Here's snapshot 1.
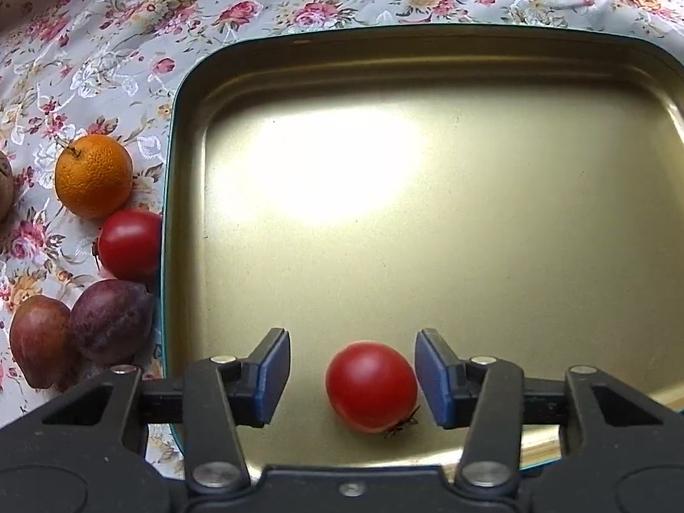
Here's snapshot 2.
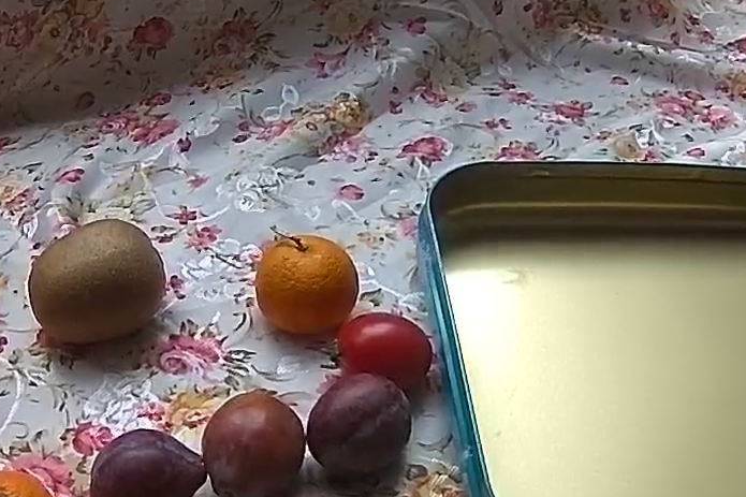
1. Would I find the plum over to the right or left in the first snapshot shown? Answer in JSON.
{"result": "left"}
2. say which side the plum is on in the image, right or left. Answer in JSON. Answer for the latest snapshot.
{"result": "left"}
